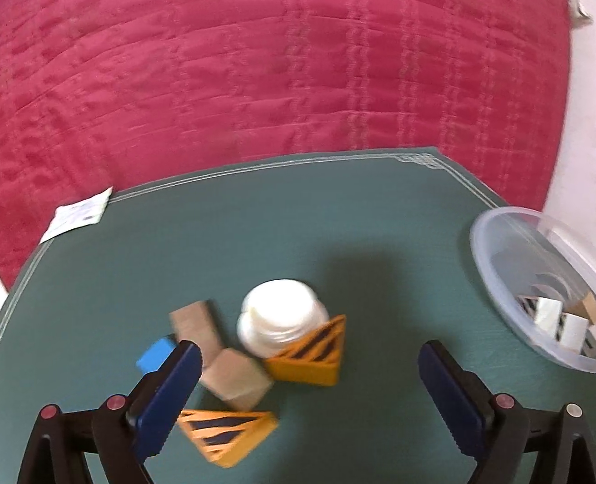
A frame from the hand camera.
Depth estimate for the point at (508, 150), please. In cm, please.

51.7 centimetres.

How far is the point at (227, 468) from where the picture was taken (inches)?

4.8 inches.

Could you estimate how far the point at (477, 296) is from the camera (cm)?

21.1 centimetres.

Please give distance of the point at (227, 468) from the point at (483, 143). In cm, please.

69.8 centimetres.

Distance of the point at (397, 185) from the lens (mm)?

382 millimetres.

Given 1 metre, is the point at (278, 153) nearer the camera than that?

Yes.

